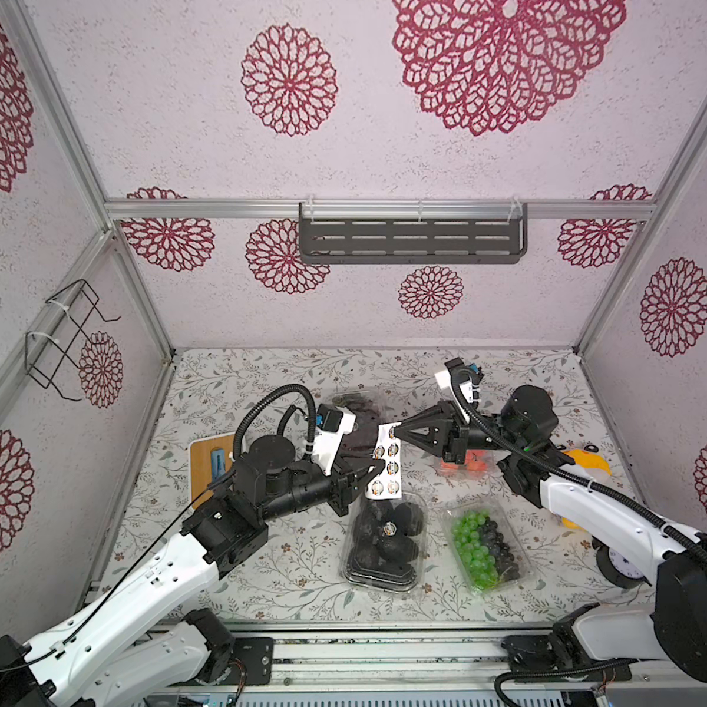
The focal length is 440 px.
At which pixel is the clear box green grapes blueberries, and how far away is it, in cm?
(489, 552), 83.2 cm
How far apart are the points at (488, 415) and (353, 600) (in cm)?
43.9
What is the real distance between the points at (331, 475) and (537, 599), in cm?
51.7
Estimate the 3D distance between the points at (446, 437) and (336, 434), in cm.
16.9
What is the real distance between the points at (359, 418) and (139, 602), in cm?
61.1
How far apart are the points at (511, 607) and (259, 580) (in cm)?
47.8
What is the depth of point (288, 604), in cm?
81.7
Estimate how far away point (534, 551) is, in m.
0.881
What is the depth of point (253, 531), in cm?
53.5
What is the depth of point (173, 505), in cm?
94.7
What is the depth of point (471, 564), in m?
0.818
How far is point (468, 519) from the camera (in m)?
0.884
